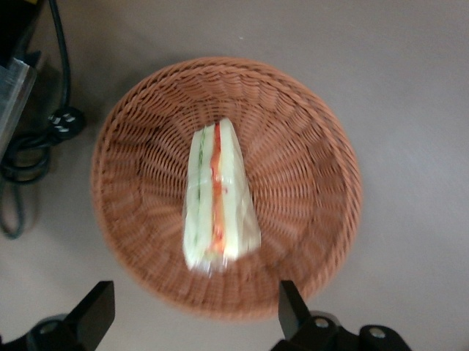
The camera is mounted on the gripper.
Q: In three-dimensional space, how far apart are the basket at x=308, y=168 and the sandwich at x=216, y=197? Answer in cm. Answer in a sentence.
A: Going straight from the basket at x=308, y=168 to the sandwich at x=216, y=197 covers 11.1 cm.
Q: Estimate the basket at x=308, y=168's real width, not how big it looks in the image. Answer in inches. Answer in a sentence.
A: Width-wise, the basket at x=308, y=168 comes in at 11.3 in.
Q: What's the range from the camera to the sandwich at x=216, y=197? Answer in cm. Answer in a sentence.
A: The sandwich at x=216, y=197 sits 28.2 cm from the camera.
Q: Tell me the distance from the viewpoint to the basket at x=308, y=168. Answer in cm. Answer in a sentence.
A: The estimated depth of the basket at x=308, y=168 from the camera is 31.9 cm.
